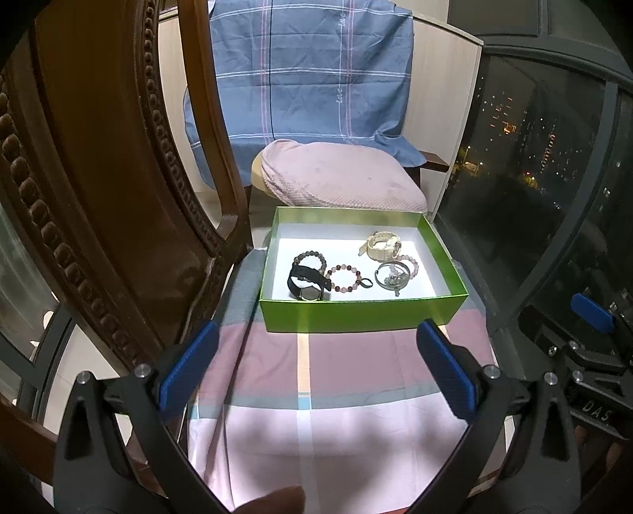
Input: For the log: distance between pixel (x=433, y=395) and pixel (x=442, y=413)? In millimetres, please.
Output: 30 mm
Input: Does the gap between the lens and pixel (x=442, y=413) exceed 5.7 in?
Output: yes
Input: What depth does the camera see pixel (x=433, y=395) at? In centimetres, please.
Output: 24.4 cm
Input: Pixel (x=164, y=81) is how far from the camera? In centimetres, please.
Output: 78.2 cm
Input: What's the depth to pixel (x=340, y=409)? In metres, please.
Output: 0.237 m
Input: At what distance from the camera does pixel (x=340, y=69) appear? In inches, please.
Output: 30.8 in
